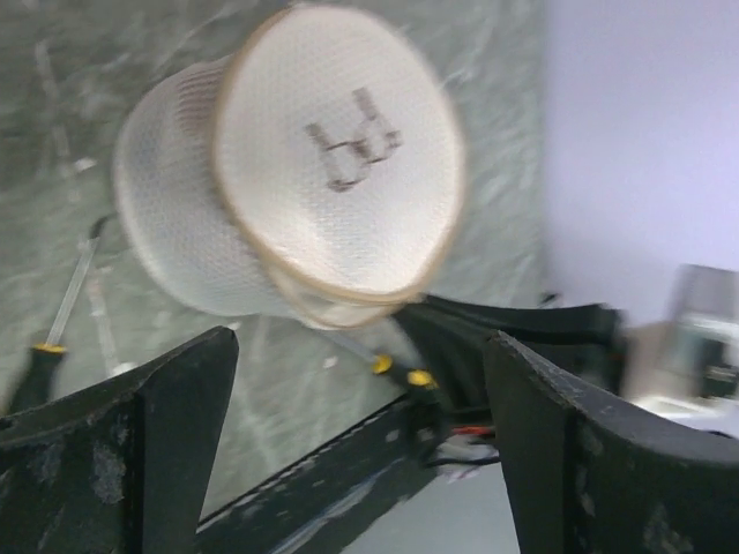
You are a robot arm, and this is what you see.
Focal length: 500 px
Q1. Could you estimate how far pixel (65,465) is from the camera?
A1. Approximately 2.7 in.

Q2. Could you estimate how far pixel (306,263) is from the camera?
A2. Approximately 9.8 in.

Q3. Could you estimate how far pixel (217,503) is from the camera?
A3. Approximately 14.5 in.

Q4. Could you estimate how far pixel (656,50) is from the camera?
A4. Approximately 24.4 in.

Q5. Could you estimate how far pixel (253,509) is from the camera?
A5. Approximately 15.4 in.

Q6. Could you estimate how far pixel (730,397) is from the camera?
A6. Approximately 8.2 in.

